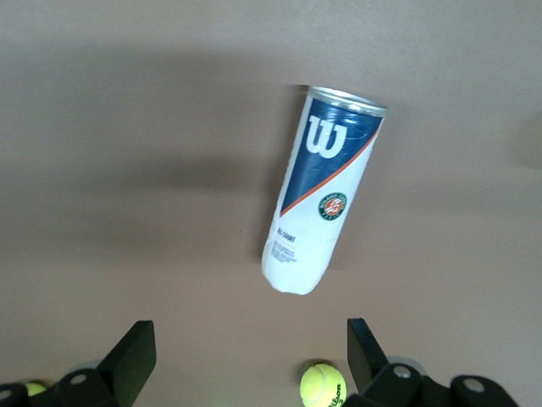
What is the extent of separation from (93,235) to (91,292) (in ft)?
0.31

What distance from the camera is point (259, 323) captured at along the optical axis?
18.32 inches

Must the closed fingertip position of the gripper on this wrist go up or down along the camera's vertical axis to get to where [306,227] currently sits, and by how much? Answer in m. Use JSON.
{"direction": "up", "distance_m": 0.038}

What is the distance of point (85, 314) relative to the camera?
1.511 ft

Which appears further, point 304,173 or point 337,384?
point 337,384

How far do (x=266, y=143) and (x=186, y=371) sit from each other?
38.6 centimetres

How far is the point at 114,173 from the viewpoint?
1.205 ft

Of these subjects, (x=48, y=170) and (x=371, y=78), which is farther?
(x=48, y=170)

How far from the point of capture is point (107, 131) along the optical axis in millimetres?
346

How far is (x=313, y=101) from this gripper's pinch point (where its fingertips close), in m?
0.20

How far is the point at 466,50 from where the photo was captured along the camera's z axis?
0.31 meters

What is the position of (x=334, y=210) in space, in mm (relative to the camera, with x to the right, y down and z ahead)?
(58, 6, 313)

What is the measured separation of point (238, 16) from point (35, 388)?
2.007 ft

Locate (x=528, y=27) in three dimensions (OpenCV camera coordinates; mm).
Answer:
(235, -163, 300)

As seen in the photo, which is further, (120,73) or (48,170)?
(48,170)

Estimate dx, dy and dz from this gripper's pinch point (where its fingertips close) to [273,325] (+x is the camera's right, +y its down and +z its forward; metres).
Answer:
(0.011, 0.112, 0.303)

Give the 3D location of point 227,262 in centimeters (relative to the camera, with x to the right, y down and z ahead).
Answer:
(-5.8, 7.4, 42.0)

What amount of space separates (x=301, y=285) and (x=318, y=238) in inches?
2.46

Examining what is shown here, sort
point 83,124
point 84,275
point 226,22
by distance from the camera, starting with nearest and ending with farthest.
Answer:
point 226,22 < point 83,124 < point 84,275

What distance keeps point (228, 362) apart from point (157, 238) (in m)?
0.23

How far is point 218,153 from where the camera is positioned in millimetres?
357

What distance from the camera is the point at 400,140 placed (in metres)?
0.35

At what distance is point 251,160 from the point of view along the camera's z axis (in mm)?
361

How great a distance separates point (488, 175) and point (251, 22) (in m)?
0.30

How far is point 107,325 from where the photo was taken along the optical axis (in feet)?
1.54

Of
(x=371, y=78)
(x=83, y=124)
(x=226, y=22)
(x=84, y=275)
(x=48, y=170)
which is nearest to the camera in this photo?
(x=226, y=22)

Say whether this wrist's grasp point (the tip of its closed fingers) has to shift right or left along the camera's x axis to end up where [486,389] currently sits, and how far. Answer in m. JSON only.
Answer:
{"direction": "right", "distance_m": 0.071}
